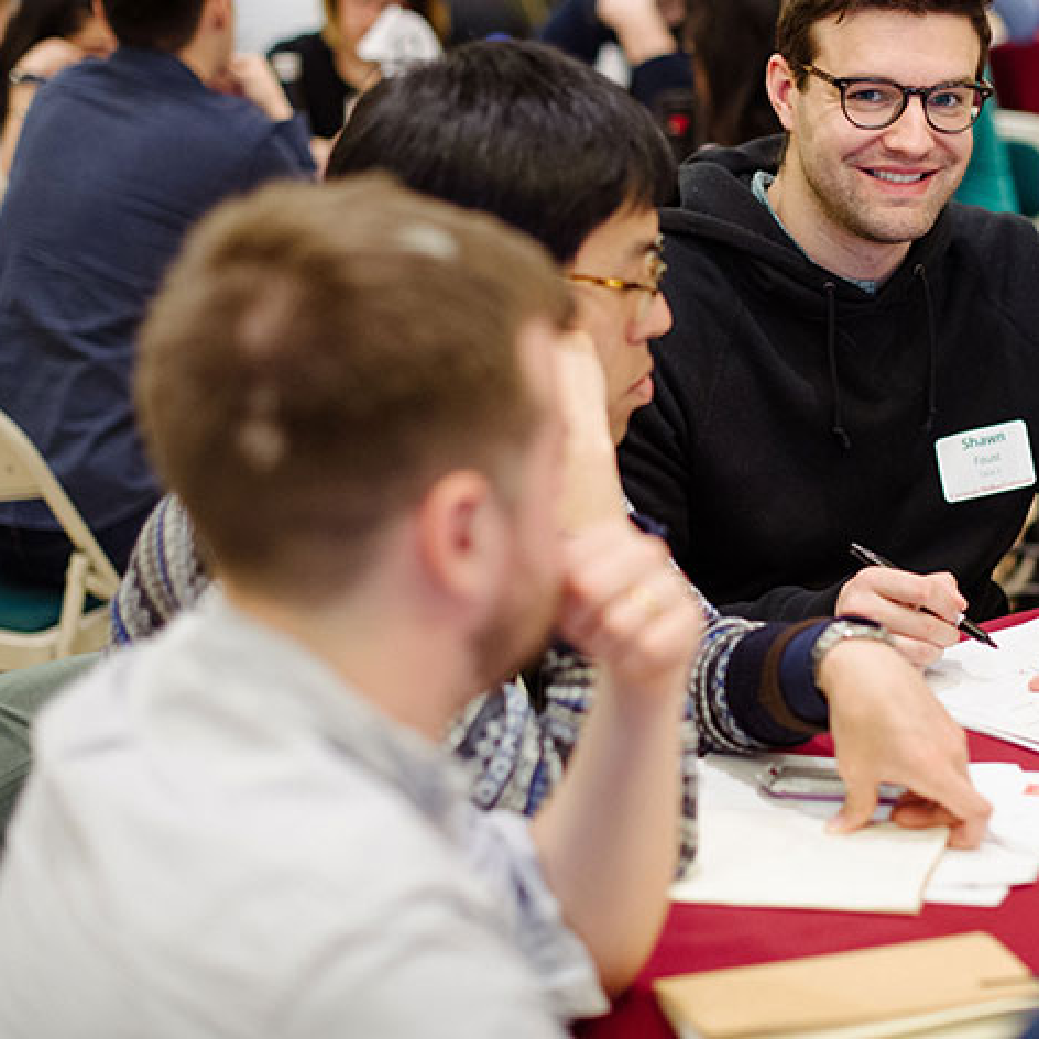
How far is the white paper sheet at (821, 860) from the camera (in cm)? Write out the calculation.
Endpoints: (698, 802), (946, 851)
Actual span: about 18.9 cm
Span in pixels = sqrt((946 - 698)^2 + (851 - 802)^2) = 253 px
Focal length: about 1920 px
Distance from the camera = focal length * actual span / span in pixels = 1920 * 18.9 / 253 = 143.4 cm
